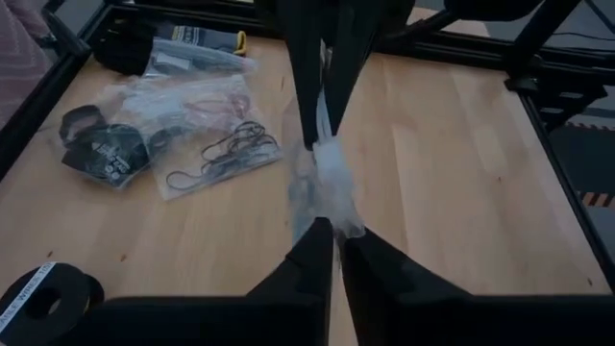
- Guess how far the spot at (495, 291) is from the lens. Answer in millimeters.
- The spot at (495, 291) sits about 349 millimeters away.
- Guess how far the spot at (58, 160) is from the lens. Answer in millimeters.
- The spot at (58, 160) sits about 373 millimeters away.
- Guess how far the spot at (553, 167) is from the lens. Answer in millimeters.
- The spot at (553, 167) sits about 466 millimeters away.
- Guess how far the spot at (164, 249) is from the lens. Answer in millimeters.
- The spot at (164, 249) sits about 330 millimeters away.
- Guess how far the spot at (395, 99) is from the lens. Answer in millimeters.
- The spot at (395, 99) sits about 505 millimeters away.
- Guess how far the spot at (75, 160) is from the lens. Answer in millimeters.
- The spot at (75, 160) sits about 346 millimeters away.
